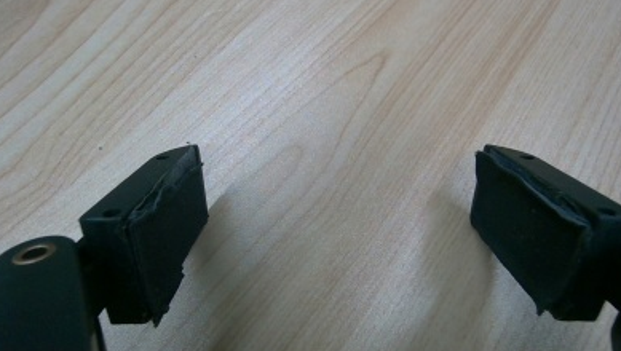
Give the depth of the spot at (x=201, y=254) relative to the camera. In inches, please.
Roughly 3.8 in.
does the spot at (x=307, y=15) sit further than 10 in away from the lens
No.
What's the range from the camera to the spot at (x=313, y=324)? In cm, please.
Roughly 8.8 cm.
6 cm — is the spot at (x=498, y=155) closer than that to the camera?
No.
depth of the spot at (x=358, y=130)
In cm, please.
Roughly 11.3 cm.
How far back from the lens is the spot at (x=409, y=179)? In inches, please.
Roughly 4.2 in.
